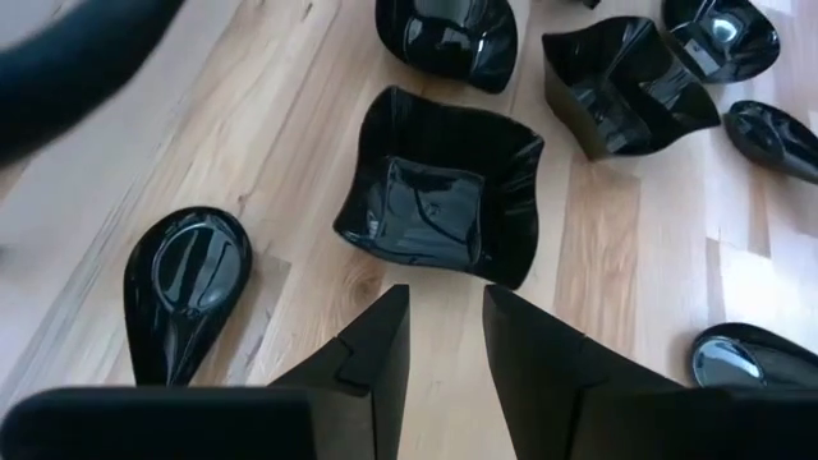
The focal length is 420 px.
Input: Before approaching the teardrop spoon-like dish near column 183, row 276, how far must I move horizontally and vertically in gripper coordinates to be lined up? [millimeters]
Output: Left by 108 mm and down by 22 mm.
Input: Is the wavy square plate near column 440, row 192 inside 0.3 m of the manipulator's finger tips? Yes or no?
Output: Yes.
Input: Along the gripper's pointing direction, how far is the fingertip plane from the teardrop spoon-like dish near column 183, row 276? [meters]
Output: 0.063 m.
